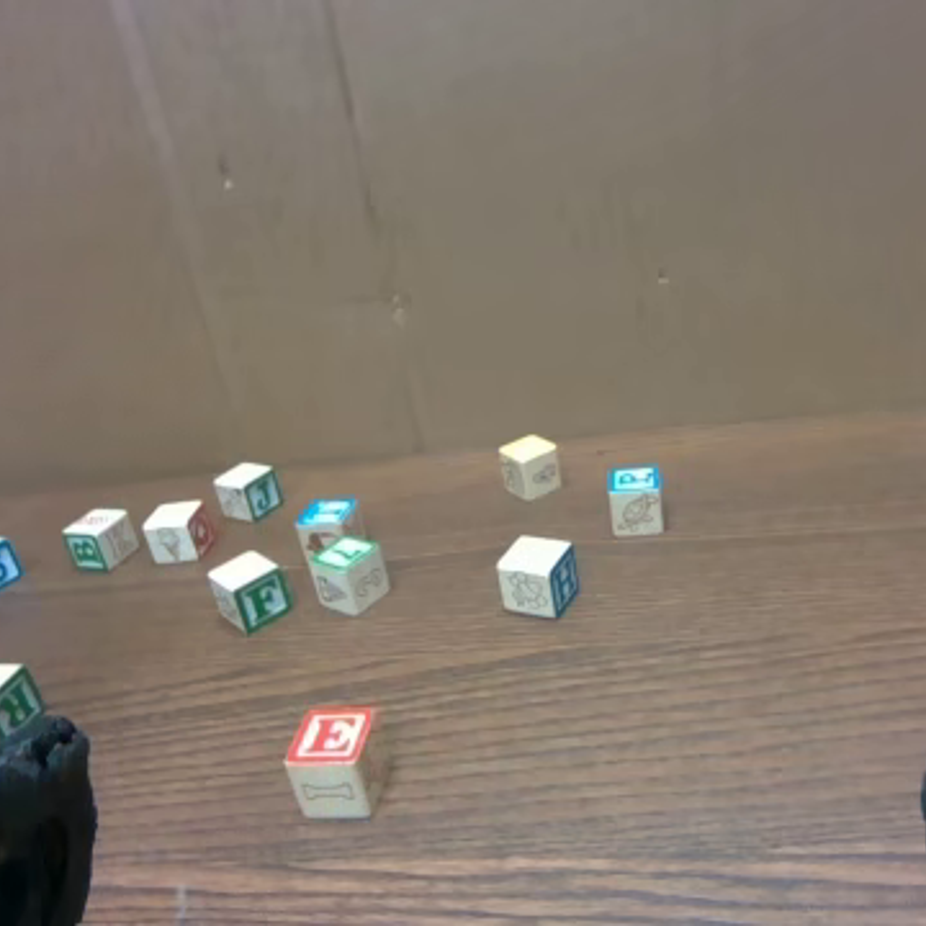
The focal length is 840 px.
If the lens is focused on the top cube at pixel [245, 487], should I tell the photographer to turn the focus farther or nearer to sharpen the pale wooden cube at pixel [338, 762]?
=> nearer
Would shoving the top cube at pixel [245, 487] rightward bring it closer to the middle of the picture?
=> yes
